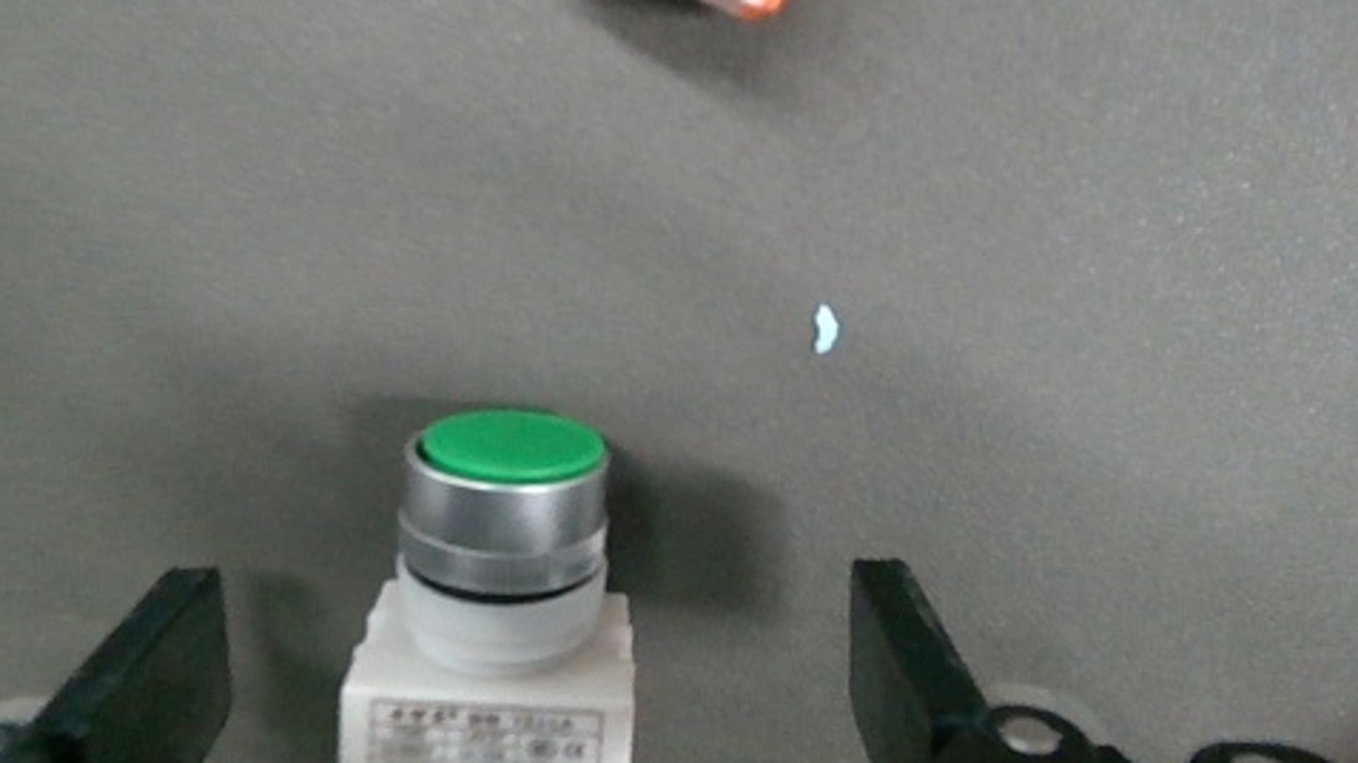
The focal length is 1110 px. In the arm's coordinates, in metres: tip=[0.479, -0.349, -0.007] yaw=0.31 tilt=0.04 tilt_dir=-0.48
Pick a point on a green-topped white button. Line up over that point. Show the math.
Green-topped white button: pixel (505, 633)
Where the gripper would land: (542, 639)
Offset right in the image ≈ -0.004 m
Offset up in the image ≈ 0.014 m
Image right, in the arm's axes = (cos(yaw), sin(yaw)) = (cos(0.31), sin(0.31)) = (0.952, 0.305)
Image up, in the arm's axes = (-sin(yaw), cos(yaw)) = (-0.305, 0.952)
Move = offset right × image right + offset up × image up = -0.004 × (0.952, 0.305) + 0.014 × (-0.305, 0.952) = (-0.008, 0.012) m
Target = tip + move = (0.479, -0.349) + (-0.008, 0.012) = (0.471, -0.337) m
Distance to move = √((-0.008)² + 0.012²) = 0.014 m
Already lined up (within 0.02 m)? 0.014 < 0.02, so yes
